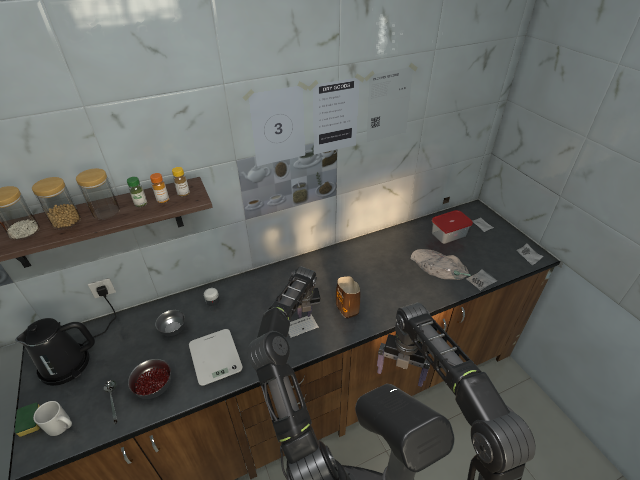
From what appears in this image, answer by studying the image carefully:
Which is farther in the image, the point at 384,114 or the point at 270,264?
the point at 270,264

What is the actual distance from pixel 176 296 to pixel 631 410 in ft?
7.161

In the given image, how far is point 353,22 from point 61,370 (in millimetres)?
1679

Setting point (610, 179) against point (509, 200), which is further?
point (509, 200)

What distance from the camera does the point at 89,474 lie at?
1.474 meters

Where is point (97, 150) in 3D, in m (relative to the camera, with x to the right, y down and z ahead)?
(-0.752, -0.303, 1.390)

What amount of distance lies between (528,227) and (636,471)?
1.275m

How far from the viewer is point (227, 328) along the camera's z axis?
174.7 cm

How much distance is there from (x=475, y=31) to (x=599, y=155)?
2.413ft

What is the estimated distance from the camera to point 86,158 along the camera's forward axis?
1.390m

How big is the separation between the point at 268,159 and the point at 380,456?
162.0 cm

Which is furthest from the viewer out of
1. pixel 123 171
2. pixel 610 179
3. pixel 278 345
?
pixel 610 179

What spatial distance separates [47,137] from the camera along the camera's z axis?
4.276 feet

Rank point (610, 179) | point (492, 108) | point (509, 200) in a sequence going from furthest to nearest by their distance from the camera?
point (509, 200) → point (492, 108) → point (610, 179)

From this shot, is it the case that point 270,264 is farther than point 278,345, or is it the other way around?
point 270,264

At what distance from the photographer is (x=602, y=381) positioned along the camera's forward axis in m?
2.023

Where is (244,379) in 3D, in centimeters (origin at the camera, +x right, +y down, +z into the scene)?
(-28.7, 53.1, 156.3)

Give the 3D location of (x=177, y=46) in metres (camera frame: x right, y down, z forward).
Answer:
(-0.453, -0.615, 1.306)

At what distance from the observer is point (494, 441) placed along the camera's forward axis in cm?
75.1

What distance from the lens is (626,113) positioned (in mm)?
1575

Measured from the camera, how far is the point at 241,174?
5.506 feet

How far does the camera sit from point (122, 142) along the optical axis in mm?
1408

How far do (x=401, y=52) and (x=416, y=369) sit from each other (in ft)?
4.950
